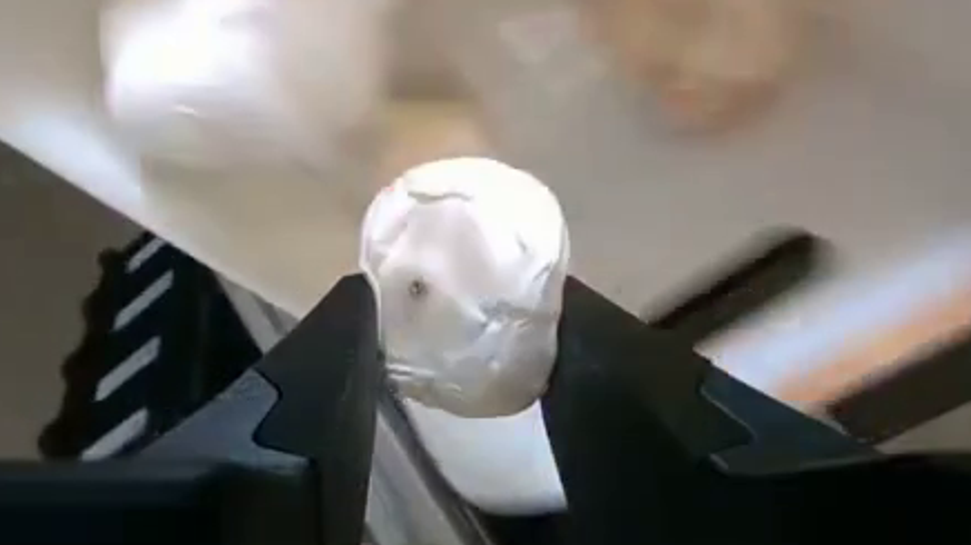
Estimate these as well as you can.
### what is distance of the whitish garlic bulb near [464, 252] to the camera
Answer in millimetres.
101 mm.

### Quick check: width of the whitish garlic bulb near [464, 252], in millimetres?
26 mm.

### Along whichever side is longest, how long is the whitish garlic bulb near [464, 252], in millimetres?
36 mm.

